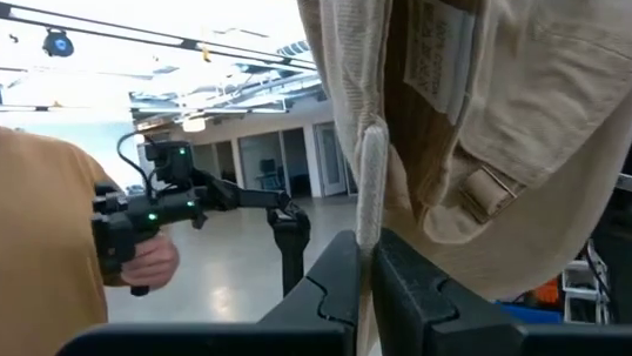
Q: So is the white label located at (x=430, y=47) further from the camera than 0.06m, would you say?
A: Yes
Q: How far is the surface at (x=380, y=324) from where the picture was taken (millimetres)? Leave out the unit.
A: 87
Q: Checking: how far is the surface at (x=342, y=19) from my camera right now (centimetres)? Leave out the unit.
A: 9.0
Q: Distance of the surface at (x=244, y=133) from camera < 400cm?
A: No
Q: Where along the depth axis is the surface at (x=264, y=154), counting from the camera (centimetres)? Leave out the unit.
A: 578.3
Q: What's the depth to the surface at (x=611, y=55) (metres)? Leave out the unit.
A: 0.131
